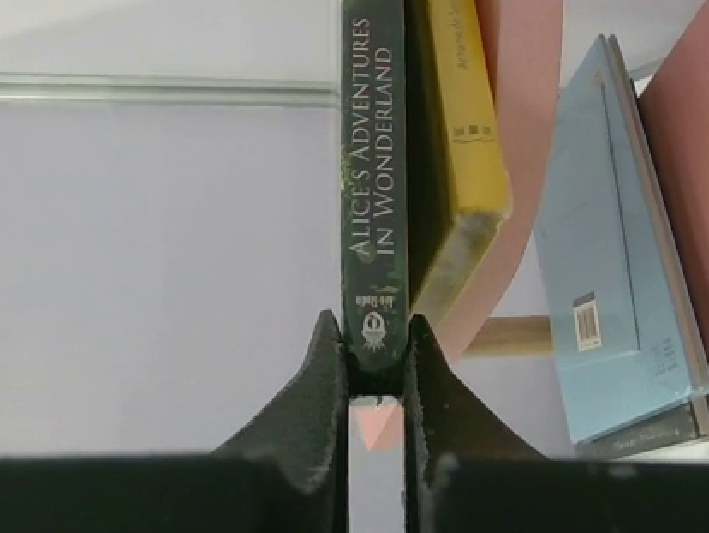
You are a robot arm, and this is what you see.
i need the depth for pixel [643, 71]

About 73.8 cm

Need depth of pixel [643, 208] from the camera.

About 34.2 cm

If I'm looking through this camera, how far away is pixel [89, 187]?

About 86.8 cm

